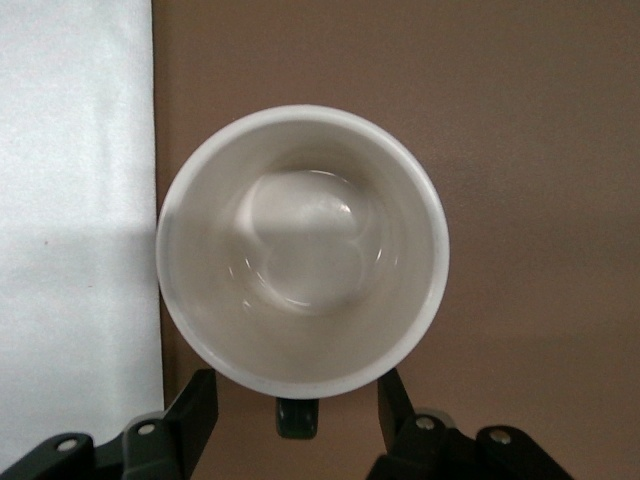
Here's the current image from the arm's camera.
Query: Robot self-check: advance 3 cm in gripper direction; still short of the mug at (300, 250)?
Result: Yes.
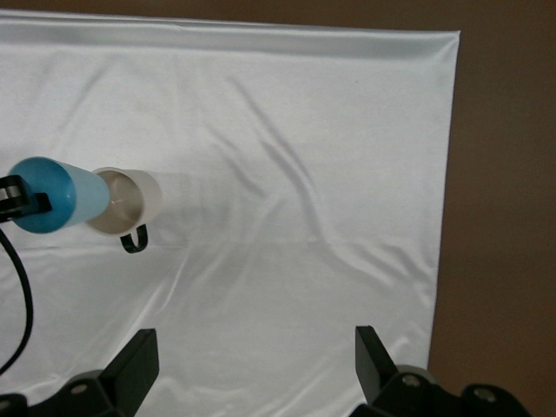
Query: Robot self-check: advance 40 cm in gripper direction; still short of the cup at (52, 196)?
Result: No.
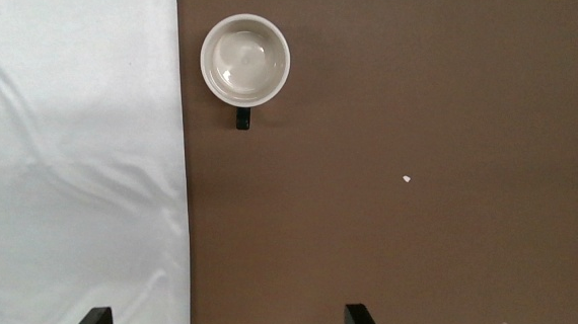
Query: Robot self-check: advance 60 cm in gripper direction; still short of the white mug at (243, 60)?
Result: No.
